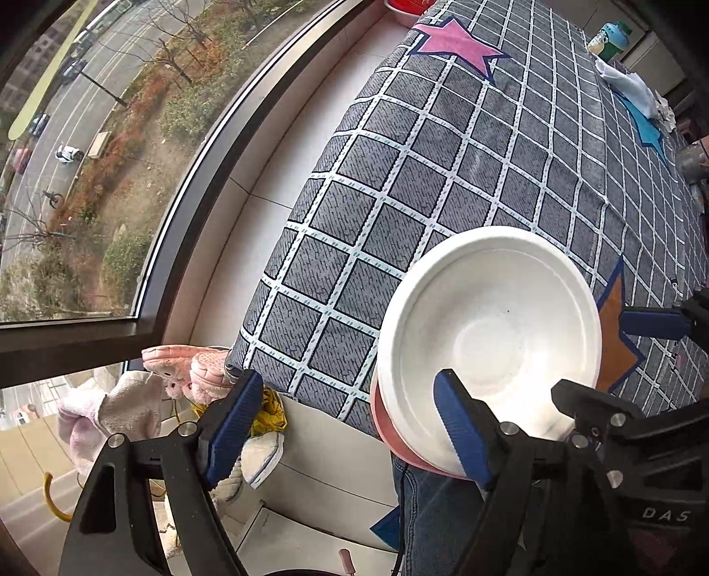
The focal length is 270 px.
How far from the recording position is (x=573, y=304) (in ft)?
0.447

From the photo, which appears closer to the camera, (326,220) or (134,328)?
(326,220)

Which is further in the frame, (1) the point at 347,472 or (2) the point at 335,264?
(1) the point at 347,472

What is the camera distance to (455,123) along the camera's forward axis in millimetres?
200

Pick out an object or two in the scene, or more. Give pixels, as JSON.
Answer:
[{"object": "window", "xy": [79, 155]}]

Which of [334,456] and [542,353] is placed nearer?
[542,353]

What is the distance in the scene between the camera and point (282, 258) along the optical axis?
0.690 feet

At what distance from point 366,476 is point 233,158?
1.149 metres

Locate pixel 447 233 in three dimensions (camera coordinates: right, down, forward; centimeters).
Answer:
(7.6, -5.5, 20.5)

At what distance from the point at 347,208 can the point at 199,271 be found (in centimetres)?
73.7

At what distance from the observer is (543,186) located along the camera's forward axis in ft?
0.659

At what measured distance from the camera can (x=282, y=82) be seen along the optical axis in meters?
0.620

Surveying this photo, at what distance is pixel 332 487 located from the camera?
87.9cm

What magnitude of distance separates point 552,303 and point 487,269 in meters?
0.055

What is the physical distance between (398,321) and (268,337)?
11.4cm

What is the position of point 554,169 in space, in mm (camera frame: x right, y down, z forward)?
(208, -136, 199)

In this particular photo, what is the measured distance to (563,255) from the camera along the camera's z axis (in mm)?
131

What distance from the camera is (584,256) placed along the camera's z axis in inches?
7.77
